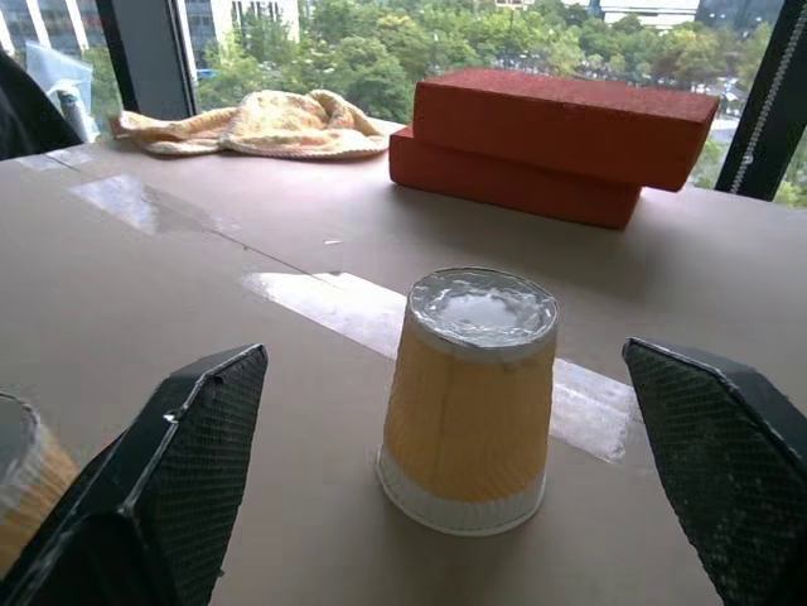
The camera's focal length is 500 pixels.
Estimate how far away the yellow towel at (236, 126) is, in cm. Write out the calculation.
Physical size ≈ 31.4 cm
Endpoints: (114, 129), (371, 123)
Size in pixels = √((371 - 114)² + (129 - 123)²) = 257 px
Depth = focal length · physical size / size in pixels = 500 · 31.4 / 257 = 61.1 cm
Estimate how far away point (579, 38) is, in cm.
91.7
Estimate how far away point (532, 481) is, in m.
0.181
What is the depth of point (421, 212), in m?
0.424
